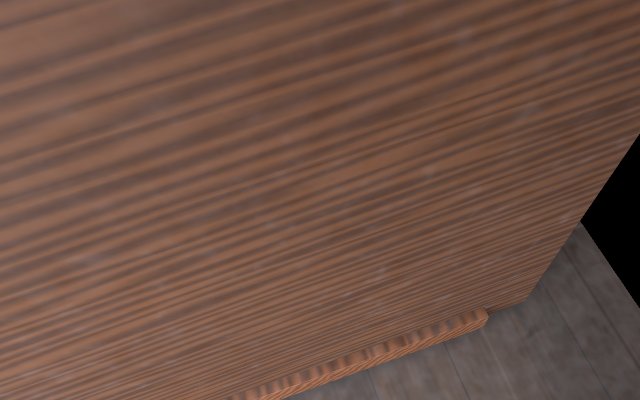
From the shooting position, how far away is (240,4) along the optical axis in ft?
1.472

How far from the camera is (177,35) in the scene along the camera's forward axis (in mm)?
454

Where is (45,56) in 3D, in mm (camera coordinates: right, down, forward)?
(-224, -117, 431)

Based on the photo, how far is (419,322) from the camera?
1.426 metres

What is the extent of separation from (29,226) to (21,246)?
0.139ft

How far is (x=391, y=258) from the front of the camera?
1004mm

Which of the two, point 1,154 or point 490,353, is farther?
point 490,353

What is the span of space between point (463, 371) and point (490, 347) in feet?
0.359

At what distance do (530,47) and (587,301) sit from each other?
3.996 feet

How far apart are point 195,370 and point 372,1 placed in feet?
3.108

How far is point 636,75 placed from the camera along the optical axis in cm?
74.1

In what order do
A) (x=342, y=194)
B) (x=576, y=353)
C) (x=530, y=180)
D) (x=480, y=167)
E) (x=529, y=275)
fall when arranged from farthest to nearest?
(x=576, y=353) > (x=529, y=275) > (x=530, y=180) > (x=480, y=167) > (x=342, y=194)

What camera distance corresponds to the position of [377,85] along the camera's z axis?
0.588m

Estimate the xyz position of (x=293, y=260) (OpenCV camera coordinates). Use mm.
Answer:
(-44, 101, 880)

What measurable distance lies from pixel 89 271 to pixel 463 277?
0.831 meters

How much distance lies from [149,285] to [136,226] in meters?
0.167

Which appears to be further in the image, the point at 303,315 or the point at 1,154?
the point at 303,315

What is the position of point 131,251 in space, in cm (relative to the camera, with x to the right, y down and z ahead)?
(-25.2, 6.9, 70.6)

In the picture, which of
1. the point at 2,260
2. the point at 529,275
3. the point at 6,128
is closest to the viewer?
the point at 6,128

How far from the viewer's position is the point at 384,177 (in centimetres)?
75.3

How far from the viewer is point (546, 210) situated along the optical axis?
3.445 ft

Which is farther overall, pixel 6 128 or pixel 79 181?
pixel 79 181

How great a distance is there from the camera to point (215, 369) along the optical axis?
3.986 ft
